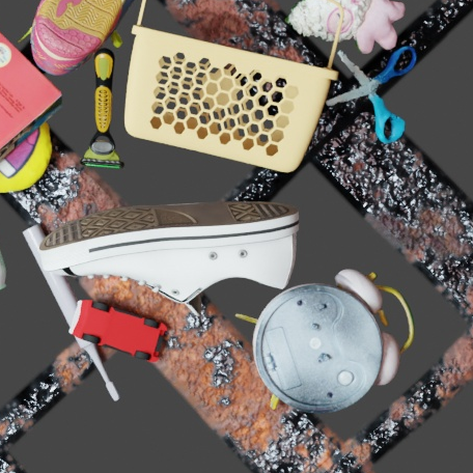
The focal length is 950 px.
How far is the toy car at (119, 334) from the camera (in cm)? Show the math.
Edges: (74, 316), (163, 345)
Actual size ≈ 9.1 cm
Size in pixels = √((163 - 74)² + (345 - 316)²) = 94 px
Distance from the camera = focal length · actual size / size in pixels = 950 · 9.1 / 94 = 92.0 cm
